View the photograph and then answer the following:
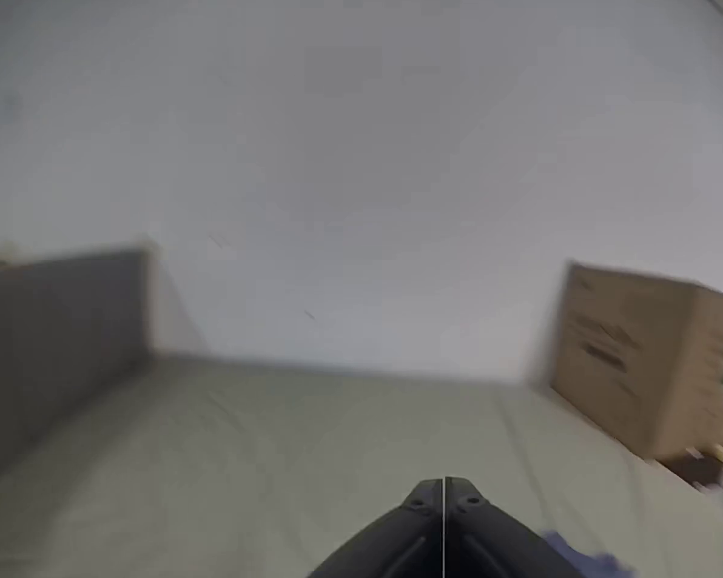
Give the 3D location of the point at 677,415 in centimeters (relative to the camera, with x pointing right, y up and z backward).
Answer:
(80.4, -30.9, -58.0)

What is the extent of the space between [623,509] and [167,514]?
813mm

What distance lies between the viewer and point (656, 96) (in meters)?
1.018

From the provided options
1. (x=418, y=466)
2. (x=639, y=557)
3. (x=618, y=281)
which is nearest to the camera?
(x=639, y=557)

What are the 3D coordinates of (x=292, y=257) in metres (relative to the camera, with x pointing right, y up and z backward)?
(-0.228, 0.105, -1.125)

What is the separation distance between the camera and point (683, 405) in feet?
1.894

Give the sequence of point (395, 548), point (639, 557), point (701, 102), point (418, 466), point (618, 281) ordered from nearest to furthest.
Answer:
point (395, 548) → point (639, 557) → point (418, 466) → point (618, 281) → point (701, 102)

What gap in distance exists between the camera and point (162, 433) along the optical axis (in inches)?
24.56

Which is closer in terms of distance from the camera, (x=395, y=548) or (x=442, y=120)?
(x=395, y=548)

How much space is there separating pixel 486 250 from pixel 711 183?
1377 millimetres

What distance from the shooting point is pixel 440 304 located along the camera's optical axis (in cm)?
115.5

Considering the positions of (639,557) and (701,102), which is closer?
(639,557)

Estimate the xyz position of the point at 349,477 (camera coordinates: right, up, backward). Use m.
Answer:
(-0.034, -0.335, -0.560)

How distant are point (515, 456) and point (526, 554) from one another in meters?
0.725

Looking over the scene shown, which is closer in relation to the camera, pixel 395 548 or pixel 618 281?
pixel 395 548

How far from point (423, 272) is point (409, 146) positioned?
16.64 inches

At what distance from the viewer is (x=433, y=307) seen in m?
1.156

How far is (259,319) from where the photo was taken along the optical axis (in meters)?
1.151

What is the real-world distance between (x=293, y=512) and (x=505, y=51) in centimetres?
147.9

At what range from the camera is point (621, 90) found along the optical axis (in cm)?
102.4

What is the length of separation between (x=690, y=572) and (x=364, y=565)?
654 millimetres

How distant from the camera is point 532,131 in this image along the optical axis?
106.6cm

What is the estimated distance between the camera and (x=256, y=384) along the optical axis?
91.9 centimetres
